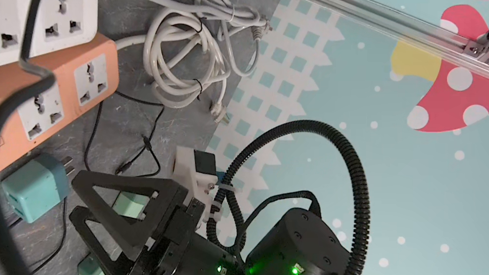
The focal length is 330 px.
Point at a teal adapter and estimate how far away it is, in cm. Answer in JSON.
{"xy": [35, 187], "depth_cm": 27.3}
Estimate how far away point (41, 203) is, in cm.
28.8
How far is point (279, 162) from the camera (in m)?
0.756
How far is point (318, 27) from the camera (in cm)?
76.4
